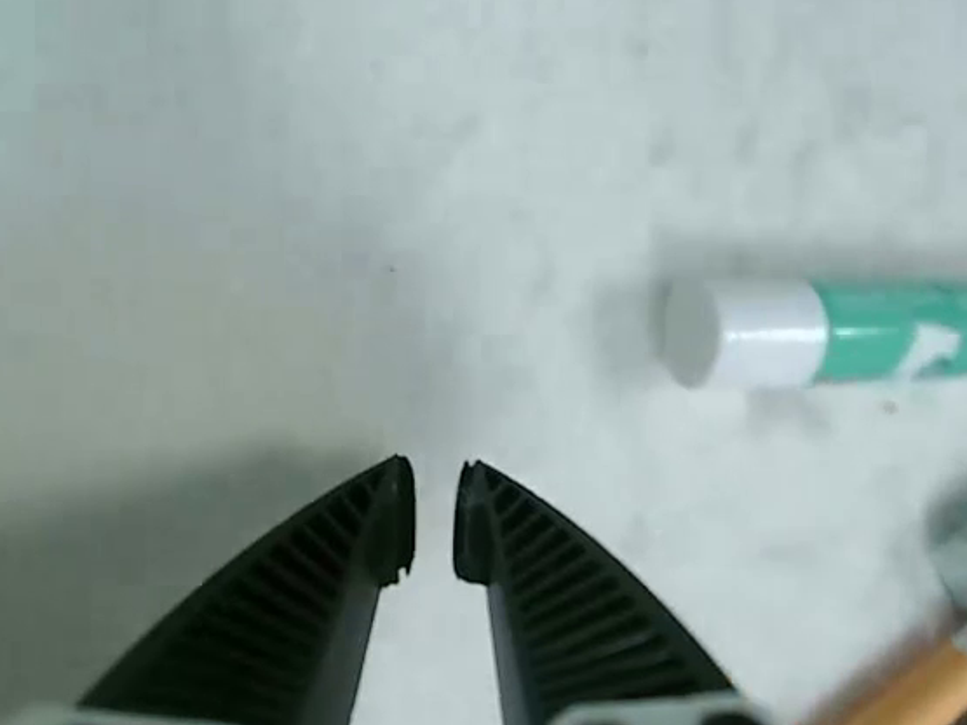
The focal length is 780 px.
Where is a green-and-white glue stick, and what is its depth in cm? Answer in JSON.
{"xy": [737, 333], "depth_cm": 14.6}
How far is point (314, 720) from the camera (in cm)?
9.0
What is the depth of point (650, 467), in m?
0.160
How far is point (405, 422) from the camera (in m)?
0.149
